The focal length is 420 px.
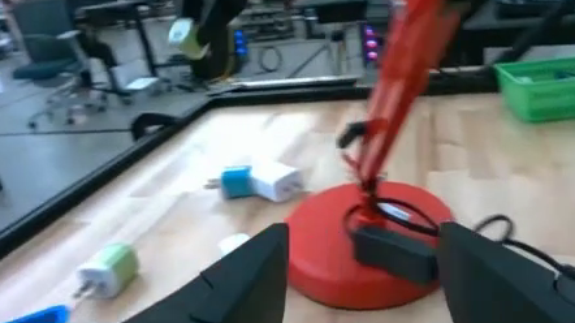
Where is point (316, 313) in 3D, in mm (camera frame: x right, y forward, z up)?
(21, 291, -105)

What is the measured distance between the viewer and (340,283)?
11.09 inches

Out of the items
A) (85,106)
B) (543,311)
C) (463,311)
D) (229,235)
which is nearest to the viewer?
(543,311)

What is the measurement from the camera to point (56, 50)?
12.821ft

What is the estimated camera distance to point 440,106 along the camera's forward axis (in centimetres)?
62.6

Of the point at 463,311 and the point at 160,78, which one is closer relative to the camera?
the point at 463,311

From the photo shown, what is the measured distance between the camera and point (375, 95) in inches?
8.67

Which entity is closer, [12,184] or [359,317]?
[359,317]

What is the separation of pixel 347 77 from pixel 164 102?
138.10 inches

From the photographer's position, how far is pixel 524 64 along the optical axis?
572 mm

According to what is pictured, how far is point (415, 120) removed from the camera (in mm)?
588

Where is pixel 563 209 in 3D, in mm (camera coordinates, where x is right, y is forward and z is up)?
(241, 344, -41)

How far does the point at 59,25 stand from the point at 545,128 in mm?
4236

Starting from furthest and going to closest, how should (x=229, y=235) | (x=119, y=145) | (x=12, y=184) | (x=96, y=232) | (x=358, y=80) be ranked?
(x=119, y=145) > (x=12, y=184) > (x=358, y=80) > (x=96, y=232) > (x=229, y=235)

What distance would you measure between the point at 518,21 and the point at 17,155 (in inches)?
140.94

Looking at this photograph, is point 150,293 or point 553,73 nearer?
point 150,293

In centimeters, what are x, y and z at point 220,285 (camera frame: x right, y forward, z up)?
(-1.1, 7.1, -2.1)

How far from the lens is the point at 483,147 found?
0.475 meters

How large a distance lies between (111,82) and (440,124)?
4050mm

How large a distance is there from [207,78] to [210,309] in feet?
13.278

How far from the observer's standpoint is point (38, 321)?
0.827 feet

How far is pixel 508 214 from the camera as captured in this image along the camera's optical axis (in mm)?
351

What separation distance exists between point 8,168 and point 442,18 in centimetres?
365.1
